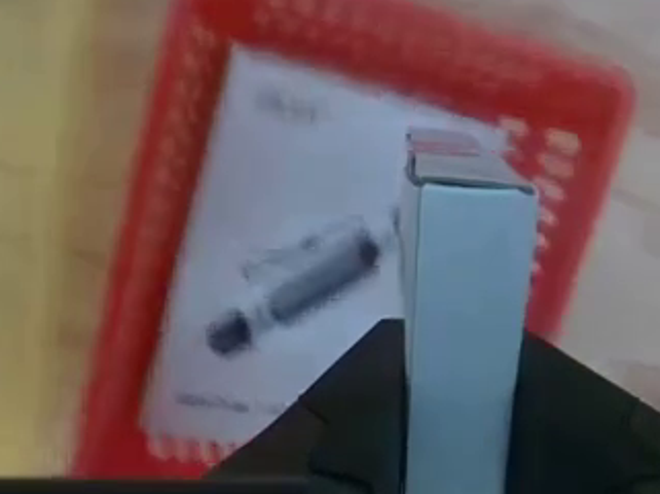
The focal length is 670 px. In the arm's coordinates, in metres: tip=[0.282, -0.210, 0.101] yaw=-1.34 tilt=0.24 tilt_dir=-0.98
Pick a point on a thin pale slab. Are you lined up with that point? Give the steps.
Thin pale slab: at (465, 299)
Going straight down, the gripper lands at: (359, 220)
Error right in the picture: about -0.006 m, after correcting for the viewing angle (in raw pixels, the point is right of the landing spot)
Error up in the picture: about 0.018 m, after correcting for the viewing angle (in raw pixels, the point is below the landing spot)
Picture right, in the arm's axes = (cos(yaw), sin(yaw)) = (cos(-1.34), sin(-1.34)) = (0.229, -0.973)
Picture up, in the arm's axes = (-sin(yaw), cos(yaw)) = (0.973, 0.229)
Move = error right * picture right + error up * picture up = -0.006 * (0.229, -0.973) + 0.018 * (0.973, 0.229) = (0.016, 0.010) m
Goal = tip + move = (0.282, -0.210) + (0.016, 0.010) = (0.298, -0.200) m
Length of the move = sqrt(0.016^2 + 0.010^2) = 0.019 m
Lined up (within 0.02 m)? 0.019 < 0.02, so yes
